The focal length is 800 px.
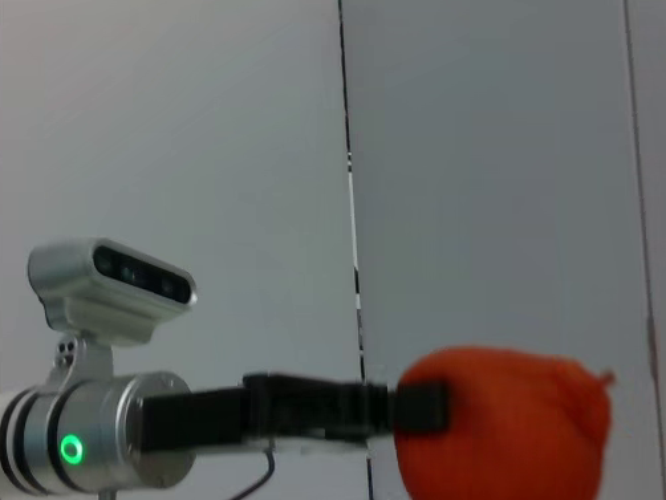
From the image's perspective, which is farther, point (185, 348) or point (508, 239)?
point (185, 348)

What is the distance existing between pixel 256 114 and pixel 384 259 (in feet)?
0.723

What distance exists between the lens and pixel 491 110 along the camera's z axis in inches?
29.60

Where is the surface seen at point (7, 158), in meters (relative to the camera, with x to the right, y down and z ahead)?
(-0.327, -0.092, 0.804)

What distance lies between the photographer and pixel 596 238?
0.651 m

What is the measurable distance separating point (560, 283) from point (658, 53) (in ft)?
0.645

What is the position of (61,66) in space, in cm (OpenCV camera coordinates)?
(-28.0, -18.9, 83.1)

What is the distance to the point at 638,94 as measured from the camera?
0.614 meters

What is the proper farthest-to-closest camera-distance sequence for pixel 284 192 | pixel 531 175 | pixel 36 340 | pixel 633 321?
1. pixel 284 192
2. pixel 36 340
3. pixel 531 175
4. pixel 633 321

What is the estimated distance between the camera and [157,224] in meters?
0.864

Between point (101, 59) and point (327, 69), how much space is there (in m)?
0.262

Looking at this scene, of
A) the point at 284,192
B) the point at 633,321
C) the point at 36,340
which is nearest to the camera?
the point at 633,321

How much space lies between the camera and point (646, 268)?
612 millimetres

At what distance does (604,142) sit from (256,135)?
0.409m

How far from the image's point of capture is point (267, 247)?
3.004 ft

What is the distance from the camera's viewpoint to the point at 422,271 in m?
0.851

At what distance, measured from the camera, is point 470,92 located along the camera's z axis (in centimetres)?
77.7

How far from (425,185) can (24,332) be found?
0.435 metres

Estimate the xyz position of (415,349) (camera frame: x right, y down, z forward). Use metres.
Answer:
(0.089, 0.107, 0.866)

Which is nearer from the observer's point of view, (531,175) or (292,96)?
(531,175)

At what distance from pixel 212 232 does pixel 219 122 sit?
0.407ft

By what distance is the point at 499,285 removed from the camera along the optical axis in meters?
0.750

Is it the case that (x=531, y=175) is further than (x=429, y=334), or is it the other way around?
(x=429, y=334)
